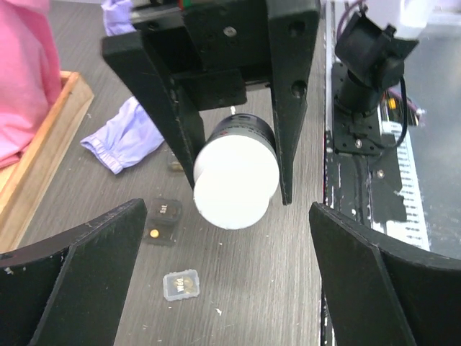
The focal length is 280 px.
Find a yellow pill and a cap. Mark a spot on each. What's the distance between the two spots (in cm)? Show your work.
Yellow pill: pixel (153, 233), depth: about 36.7 cm
Cap: pixel (236, 184), depth: about 14.0 cm
Difference across the image: about 12.6 cm
Depth difference = 36.7 - 14.0 = 22.7 cm
Distance = sqrt(difference across the image^2 + depth difference^2) = sqrt(12.6^2 + 22.7^2) = 26.0 cm
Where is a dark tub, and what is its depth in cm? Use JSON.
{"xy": [162, 220], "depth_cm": 35.9}
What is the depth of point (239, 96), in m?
0.200
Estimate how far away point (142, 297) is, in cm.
33.4
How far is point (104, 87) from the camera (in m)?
0.512
